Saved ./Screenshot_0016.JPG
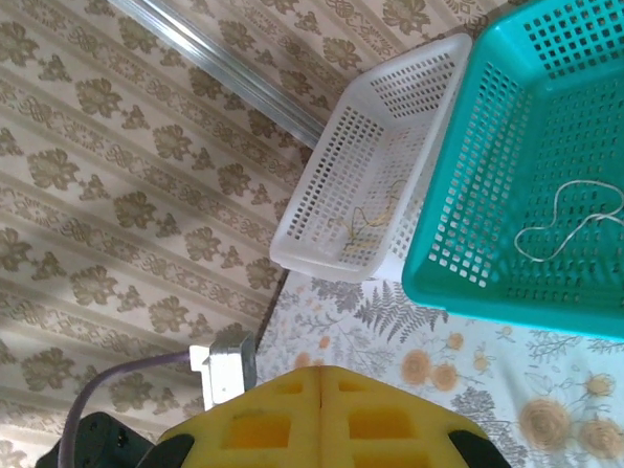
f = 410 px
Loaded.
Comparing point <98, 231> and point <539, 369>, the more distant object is point <98, 231>.
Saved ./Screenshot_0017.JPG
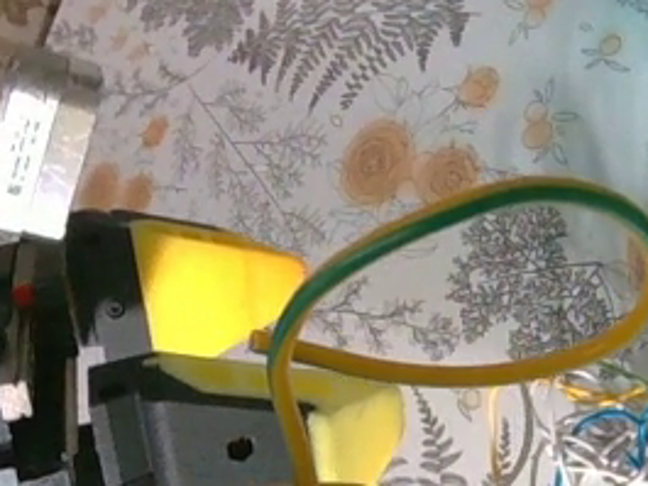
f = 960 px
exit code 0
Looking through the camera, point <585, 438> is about 32.0 cm away.
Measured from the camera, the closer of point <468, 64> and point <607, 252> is point <607, 252>.
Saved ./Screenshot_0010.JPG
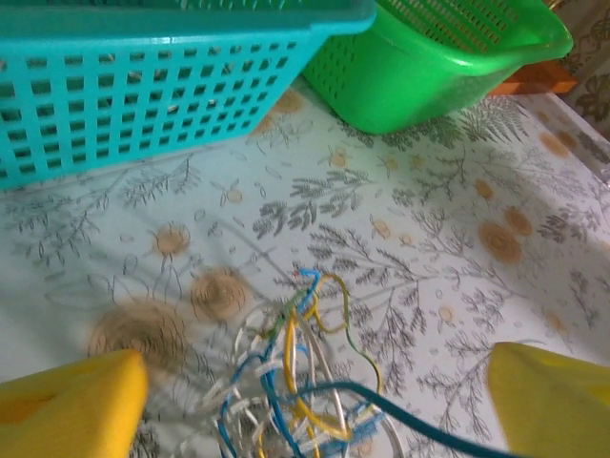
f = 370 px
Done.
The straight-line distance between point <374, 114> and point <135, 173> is 17.1 cm.
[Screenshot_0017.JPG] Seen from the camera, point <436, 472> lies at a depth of 35.6 cm.
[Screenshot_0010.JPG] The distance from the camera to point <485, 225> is 29.3 cm.
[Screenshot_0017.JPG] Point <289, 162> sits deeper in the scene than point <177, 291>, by 14.7 cm.
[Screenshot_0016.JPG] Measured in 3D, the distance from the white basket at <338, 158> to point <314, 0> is 24.0 cm.
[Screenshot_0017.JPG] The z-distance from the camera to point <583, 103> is 35.4 cm.
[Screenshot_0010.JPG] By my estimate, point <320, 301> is 20.4 cm from the camera.
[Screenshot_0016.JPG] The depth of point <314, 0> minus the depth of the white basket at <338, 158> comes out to -11.2 cm.
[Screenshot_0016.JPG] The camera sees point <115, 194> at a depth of 69.1 cm.
